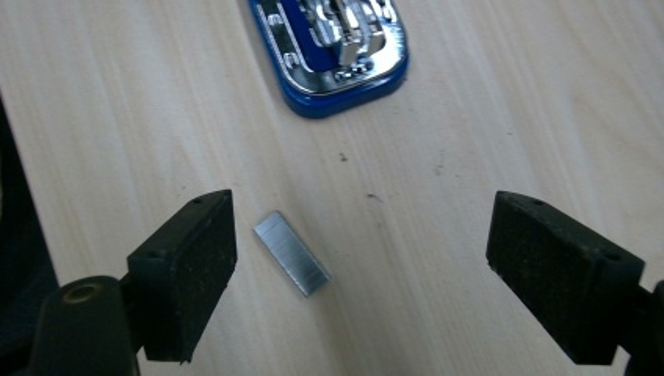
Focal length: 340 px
### Looking at the picture, what's the actual width of the ridged grey staple strip @ (274, 232)?
0.4 inches

### Distance of the ridged grey staple strip @ (274, 232) from the lens?
[A] 10.1 inches
[B] 2.9 inches
[C] 5.4 inches
[D] 18.7 inches
[C] 5.4 inches

### Sanity check: how long is the ridged grey staple strip @ (274, 232) really?
[A] 0.9 inches
[B] 0.7 inches
[C] 1.4 inches
[D] 0.5 inches
[C] 1.4 inches

